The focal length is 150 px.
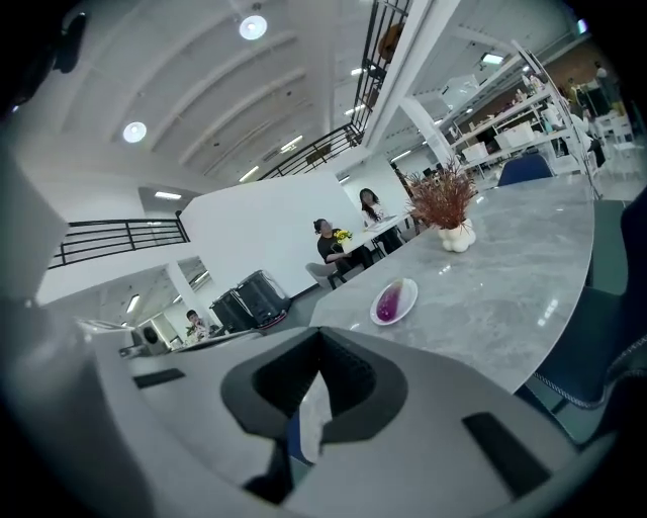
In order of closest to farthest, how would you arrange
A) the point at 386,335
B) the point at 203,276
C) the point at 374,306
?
1. the point at 386,335
2. the point at 374,306
3. the point at 203,276

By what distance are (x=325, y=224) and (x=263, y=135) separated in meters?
6.216

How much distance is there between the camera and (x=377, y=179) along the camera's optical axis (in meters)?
5.197

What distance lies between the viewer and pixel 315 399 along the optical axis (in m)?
0.242

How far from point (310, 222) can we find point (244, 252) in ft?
5.736

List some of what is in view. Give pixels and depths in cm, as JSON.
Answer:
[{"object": "eggplant", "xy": [389, 300], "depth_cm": 34.6}]

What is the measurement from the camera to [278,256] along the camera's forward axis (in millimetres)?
3371

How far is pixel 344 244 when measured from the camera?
1.702m

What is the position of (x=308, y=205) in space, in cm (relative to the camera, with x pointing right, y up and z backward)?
(-29.8, 106.4, -316.4)

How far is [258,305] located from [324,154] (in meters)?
4.830

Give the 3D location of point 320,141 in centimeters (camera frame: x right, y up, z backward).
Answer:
(-6.4, 382.7, -442.7)

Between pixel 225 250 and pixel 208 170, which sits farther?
pixel 208 170

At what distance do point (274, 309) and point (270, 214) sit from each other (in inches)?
78.76

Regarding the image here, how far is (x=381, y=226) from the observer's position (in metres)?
1.424

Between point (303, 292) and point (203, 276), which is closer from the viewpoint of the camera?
point (303, 292)

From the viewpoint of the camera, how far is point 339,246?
213.8 cm

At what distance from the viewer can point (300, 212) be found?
319.6 centimetres

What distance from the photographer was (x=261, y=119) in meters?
4.462
